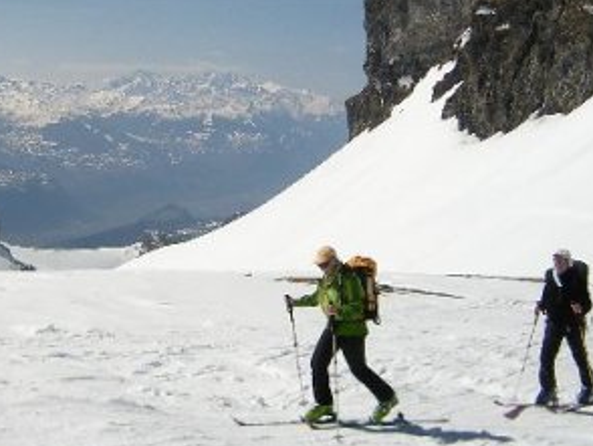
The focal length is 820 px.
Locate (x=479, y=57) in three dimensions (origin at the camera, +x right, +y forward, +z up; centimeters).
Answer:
(1704, 8102, 1590)

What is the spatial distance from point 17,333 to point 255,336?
5.11 metres

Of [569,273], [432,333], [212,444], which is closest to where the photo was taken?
[212,444]

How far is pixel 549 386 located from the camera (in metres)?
13.1

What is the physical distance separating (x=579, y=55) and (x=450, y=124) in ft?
50.0

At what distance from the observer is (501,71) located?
251 ft

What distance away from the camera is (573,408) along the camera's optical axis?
13121mm

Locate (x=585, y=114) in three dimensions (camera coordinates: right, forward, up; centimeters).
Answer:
(2064, 6328, 805)

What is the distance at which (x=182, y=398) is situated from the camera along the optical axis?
12675mm

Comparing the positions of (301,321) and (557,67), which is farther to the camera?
(557,67)

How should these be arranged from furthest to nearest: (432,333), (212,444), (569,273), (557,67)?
1. (557,67)
2. (432,333)
3. (569,273)
4. (212,444)

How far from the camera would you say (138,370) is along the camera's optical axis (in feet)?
46.8

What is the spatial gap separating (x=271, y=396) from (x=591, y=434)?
14.9 ft

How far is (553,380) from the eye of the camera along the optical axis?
13.0 metres

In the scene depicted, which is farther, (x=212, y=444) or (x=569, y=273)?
(x=569, y=273)

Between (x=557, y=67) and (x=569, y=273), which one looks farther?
(x=557, y=67)

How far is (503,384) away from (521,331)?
503 cm

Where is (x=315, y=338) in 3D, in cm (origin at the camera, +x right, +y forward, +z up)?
(35, 1852, -252)

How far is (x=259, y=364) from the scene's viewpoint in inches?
603

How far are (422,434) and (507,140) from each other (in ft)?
205

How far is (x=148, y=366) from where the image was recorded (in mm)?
14611

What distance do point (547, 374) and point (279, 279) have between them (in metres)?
15.1

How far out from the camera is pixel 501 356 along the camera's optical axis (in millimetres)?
17121
